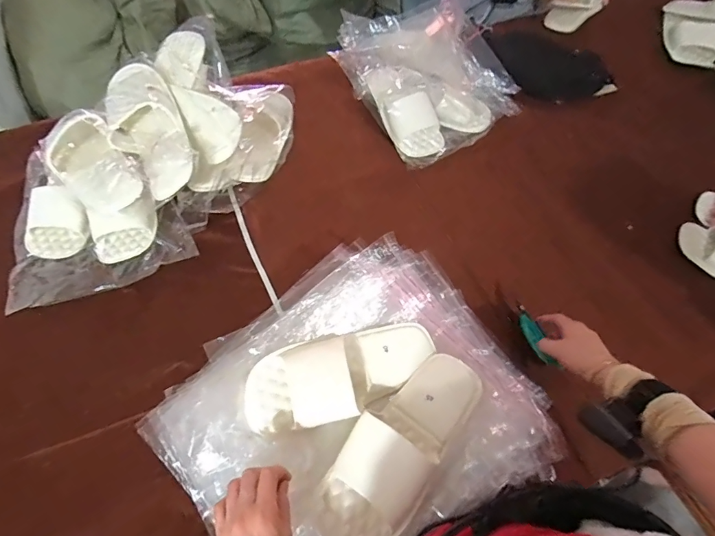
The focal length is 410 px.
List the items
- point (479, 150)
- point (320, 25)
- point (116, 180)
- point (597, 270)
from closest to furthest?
point (116, 180)
point (597, 270)
point (479, 150)
point (320, 25)

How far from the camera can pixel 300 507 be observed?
47.6 cm

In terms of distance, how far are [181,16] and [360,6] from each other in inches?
27.88

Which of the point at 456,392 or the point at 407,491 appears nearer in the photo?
the point at 407,491

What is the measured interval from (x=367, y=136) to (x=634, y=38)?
2.525 feet

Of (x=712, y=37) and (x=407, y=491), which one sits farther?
(x=712, y=37)

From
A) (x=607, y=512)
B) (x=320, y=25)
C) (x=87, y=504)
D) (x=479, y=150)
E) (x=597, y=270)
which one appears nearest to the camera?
(x=607, y=512)

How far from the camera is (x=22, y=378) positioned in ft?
1.815

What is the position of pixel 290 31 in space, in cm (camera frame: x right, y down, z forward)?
(-27.2, -94.9, 167.4)

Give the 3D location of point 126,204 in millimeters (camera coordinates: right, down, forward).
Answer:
(-365, -99, 645)

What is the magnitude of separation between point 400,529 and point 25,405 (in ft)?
1.682

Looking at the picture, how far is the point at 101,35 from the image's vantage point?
136.1 centimetres

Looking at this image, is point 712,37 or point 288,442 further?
point 712,37

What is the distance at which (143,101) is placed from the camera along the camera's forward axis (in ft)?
2.152

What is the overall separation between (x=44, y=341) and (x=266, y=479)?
1.335ft

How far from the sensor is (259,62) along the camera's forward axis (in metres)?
1.807

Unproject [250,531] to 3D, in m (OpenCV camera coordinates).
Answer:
(-0.102, 0.251, 0.383)

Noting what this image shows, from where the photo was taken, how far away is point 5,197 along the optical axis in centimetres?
72.7

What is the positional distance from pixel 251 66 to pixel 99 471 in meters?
1.739

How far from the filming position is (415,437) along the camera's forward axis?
20.97 inches

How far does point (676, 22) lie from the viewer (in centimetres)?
108.4

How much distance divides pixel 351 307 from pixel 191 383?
0.240 m

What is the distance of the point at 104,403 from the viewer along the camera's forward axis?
565mm
